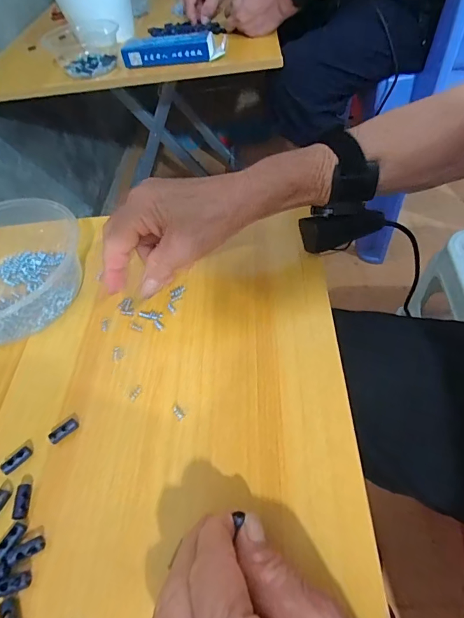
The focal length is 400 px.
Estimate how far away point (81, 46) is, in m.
0.694
